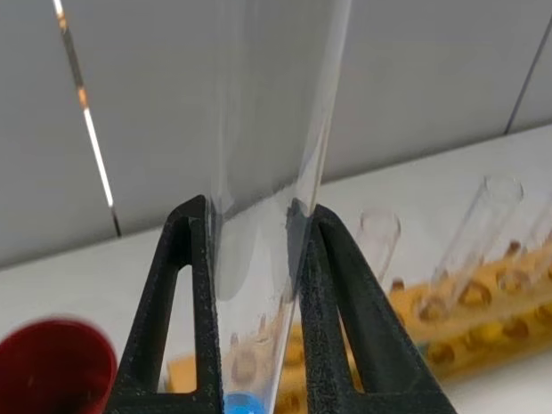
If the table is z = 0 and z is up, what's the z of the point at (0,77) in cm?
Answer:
Its height is 17.7 cm.
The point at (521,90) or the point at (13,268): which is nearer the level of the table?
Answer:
It's the point at (13,268).
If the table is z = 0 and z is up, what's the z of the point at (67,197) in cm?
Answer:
It's 5.8 cm up.
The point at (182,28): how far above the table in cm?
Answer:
Its height is 18.3 cm.
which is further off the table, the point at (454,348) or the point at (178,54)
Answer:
It's the point at (178,54).
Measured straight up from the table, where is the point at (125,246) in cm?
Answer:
It's 0.0 cm up.
